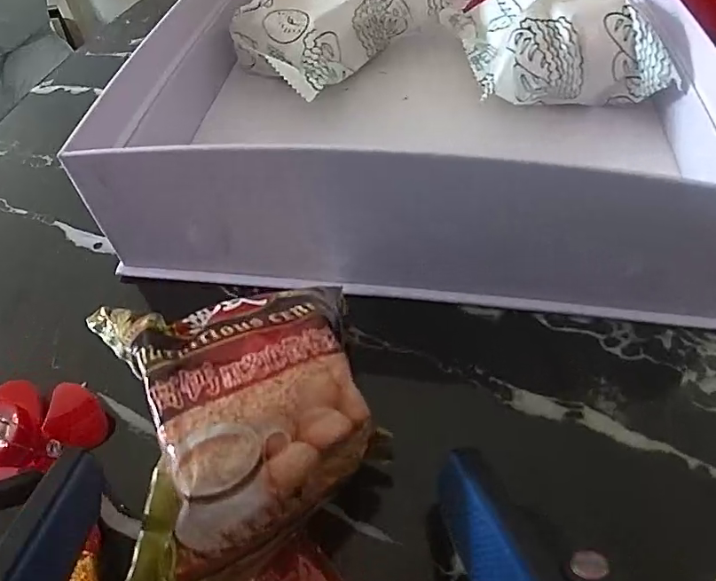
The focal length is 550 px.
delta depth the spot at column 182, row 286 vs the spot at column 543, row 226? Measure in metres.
0.045 m.
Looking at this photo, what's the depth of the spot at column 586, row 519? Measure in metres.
0.130 m.
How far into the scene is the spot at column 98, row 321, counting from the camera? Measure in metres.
0.142 m.
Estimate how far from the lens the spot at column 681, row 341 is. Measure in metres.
0.159 m.
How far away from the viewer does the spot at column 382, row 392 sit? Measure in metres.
0.158 m.
